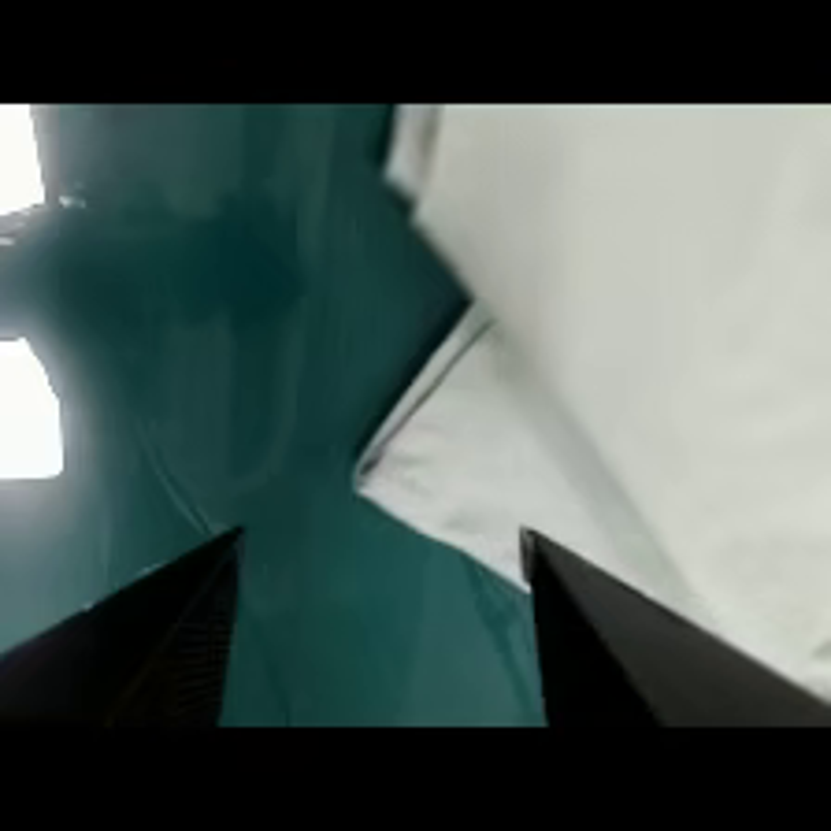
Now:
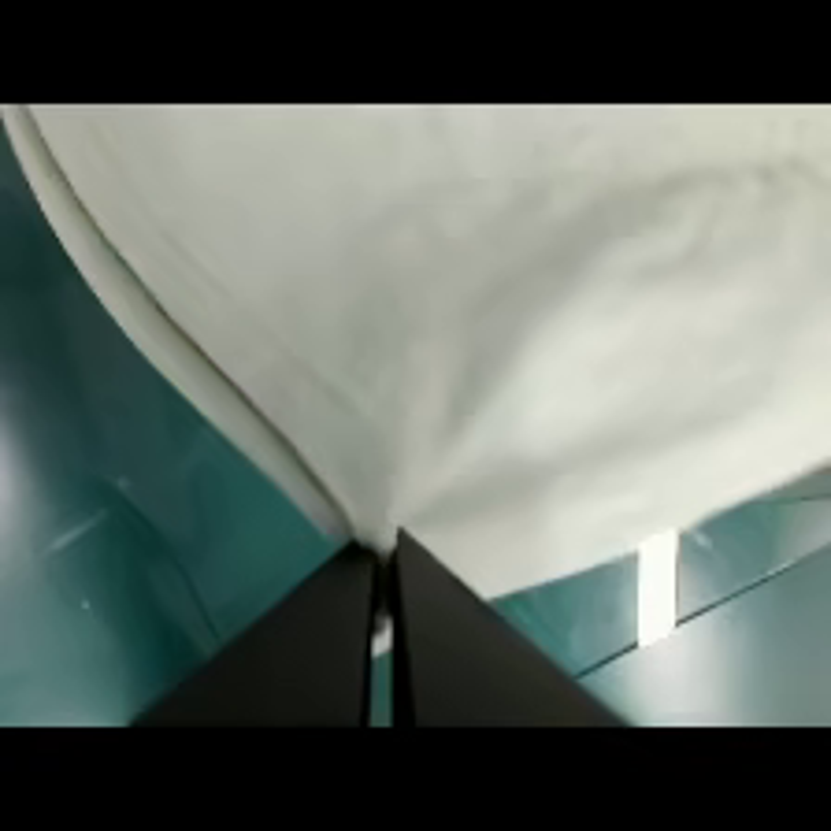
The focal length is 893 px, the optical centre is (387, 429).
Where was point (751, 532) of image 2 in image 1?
out of view
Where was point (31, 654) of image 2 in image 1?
out of view
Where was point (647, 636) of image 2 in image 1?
out of view
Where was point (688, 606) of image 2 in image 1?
out of view
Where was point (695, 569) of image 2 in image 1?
out of view
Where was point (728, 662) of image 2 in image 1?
out of view
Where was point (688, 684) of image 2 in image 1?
out of view
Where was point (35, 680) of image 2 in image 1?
out of view
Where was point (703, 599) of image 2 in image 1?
out of view
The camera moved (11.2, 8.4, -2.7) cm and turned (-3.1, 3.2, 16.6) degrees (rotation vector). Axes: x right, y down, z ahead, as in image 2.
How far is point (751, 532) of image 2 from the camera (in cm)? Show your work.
Match in image 1: out of view, so can't triangulate
Estimated depth ≈ 53.7 cm
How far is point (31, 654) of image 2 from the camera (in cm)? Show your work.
Match in image 1: out of view, so can't triangulate
Estimated depth ≈ 36.5 cm
